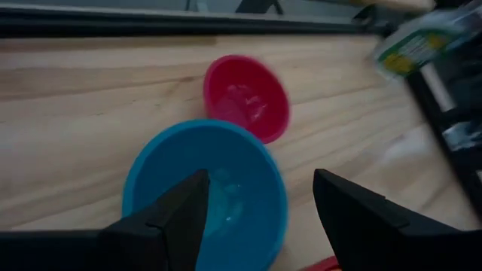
- Would the hand remain short of the blue bowl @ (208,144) following a 20 cm forward move along its axis? Yes or no?
- No.
